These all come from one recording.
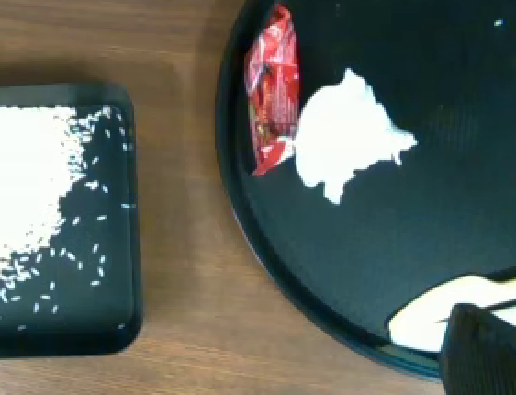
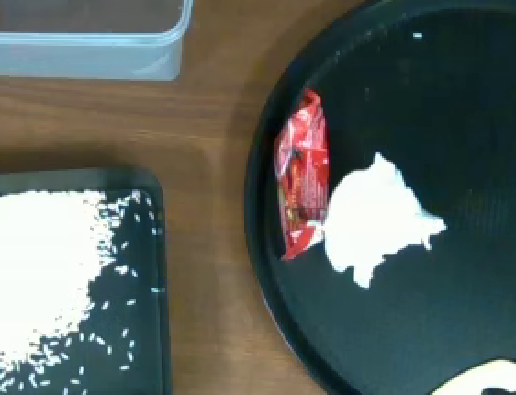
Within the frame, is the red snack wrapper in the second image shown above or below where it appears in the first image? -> below
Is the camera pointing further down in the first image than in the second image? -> yes
